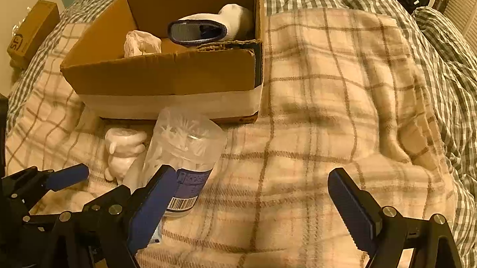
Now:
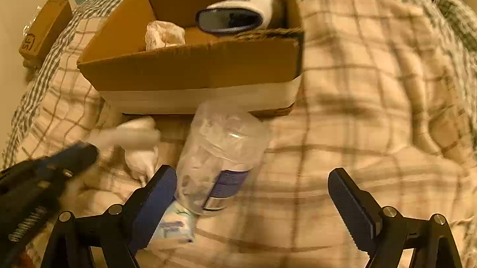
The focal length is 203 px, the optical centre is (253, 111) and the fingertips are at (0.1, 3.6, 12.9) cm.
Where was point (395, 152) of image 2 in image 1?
[360, 159]
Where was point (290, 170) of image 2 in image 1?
[253, 175]
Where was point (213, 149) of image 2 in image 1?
[175, 151]
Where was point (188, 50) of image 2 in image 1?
[156, 59]
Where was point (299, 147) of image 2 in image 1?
[262, 153]
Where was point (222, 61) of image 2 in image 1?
[186, 70]
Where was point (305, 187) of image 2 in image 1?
[266, 191]
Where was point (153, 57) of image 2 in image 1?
[126, 64]
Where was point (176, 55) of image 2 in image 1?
[146, 62]
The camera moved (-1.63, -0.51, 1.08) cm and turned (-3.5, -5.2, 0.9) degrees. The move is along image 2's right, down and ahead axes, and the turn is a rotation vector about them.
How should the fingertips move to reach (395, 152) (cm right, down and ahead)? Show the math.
In image 1: (360, 159)
Lens distortion: too large to triangulate
Estimated depth ≈ 16.6 cm
Right of the camera ≈ 14.4 cm
Down from the camera ≈ 4.1 cm
From the fingertips = (right, down, depth) − fingertips = (14.4, 4.1, 16.6) − (0.1, 3.6, 12.9) = (14.3, 0.5, 3.7) cm
Would closing now pinch that exact spot? no
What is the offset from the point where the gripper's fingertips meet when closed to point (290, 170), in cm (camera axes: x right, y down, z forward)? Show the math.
In image 1: (253, 175)
Lens distortion: too large to triangulate
Estimated depth ≈ 17.9 cm
Right of the camera ≈ 3.5 cm
Down from the camera ≈ 5.4 cm
From the fingertips = (right, down, depth) − fingertips = (3.5, 5.4, 17.9) − (0.1, 3.6, 12.9) = (3.4, 1.8, 5.0) cm
Would closing now pinch that exact spot? no
